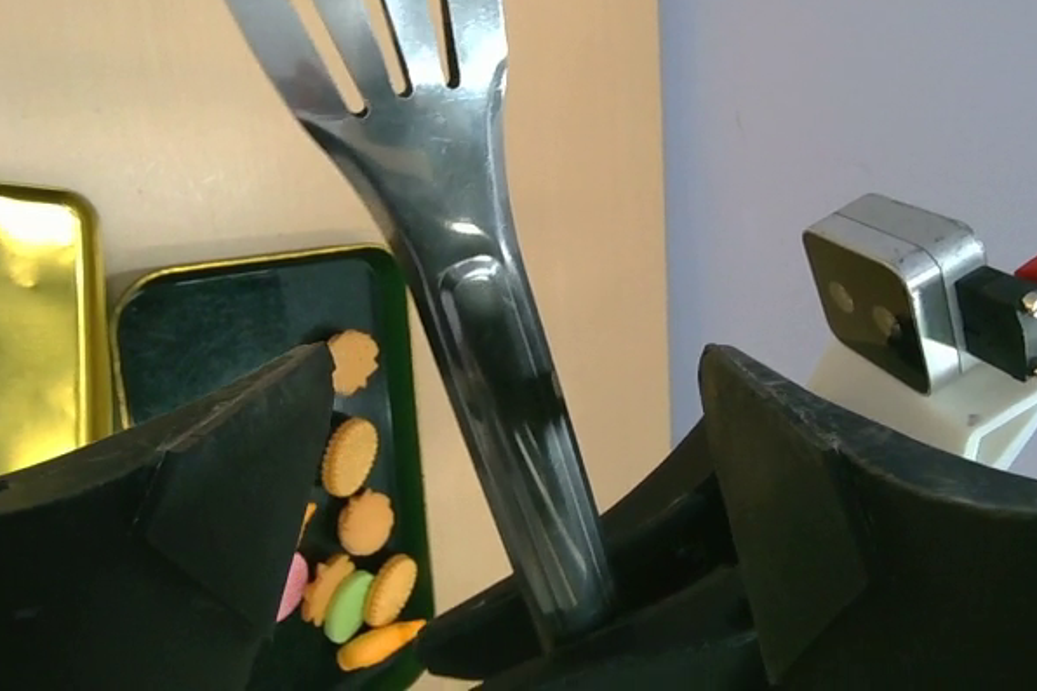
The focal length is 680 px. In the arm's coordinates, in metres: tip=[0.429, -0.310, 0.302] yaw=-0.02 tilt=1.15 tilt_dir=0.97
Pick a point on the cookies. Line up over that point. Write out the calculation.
Cookies: at (355, 456)
Where the gripper would land: (85, 314)
Offset right in the image ≈ 0.145 m
Offset up in the image ≈ -0.097 m
Image right, in the arm's axes = (cos(yaw), sin(yaw)) = (cos(-0.02), sin(-0.02)) = (1.000, -0.020)
Image up, in the arm's axes = (-sin(yaw), cos(yaw)) = (0.020, 1.000)
Move = offset right * image right + offset up * image up = 0.145 * (1.000, -0.020) + (-0.097) * (0.020, 1.000) = (0.143, -0.100) m
New position = tip + move = (0.429, -0.310) + (0.143, -0.100) = (0.572, -0.410) m
Length of the move = sqrt(0.143^2 + (-0.100)^2) = 0.174 m
Lined up before moving (within 0.02 m)? 0.174 >= 0.02, so no
